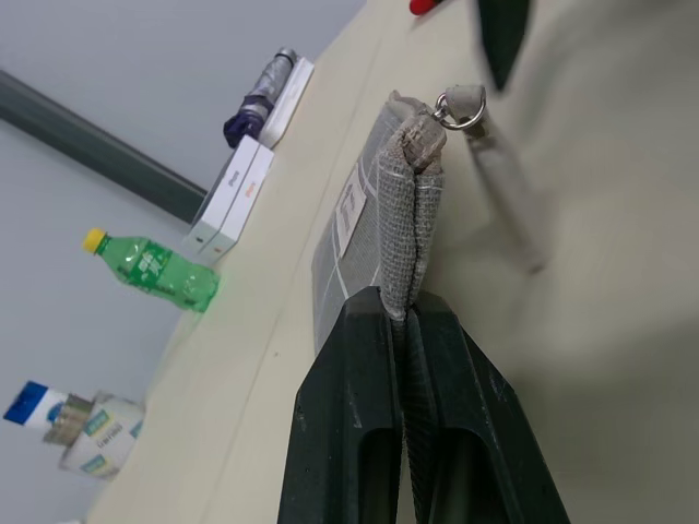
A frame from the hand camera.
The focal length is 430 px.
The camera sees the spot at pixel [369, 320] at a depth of 0.075 m.
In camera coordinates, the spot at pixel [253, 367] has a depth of 0.308 m.
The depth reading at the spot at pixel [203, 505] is 0.262 m.
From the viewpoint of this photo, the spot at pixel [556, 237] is 0.133 m away.
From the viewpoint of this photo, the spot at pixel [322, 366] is 0.071 m away.
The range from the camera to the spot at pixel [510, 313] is 0.134 m.
